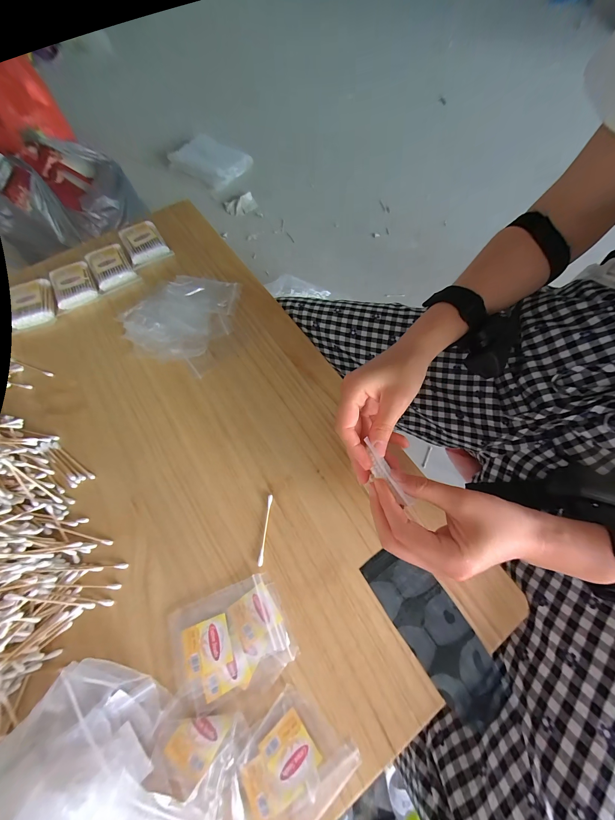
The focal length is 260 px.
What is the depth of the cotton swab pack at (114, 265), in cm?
41.7
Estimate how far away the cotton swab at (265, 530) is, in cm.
29.0
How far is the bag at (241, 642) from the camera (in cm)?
25.5
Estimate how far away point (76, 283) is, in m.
0.397
